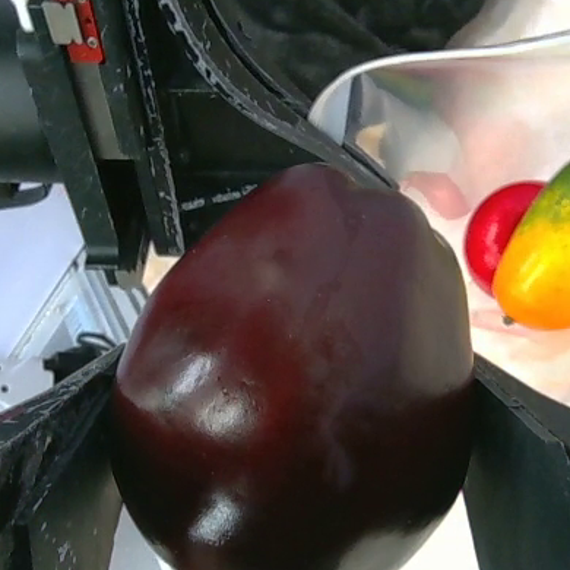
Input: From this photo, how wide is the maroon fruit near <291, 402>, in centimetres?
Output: Roughly 7.9 centimetres.
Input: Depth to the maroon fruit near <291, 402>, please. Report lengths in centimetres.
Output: It's roughly 8.8 centimetres from the lens.
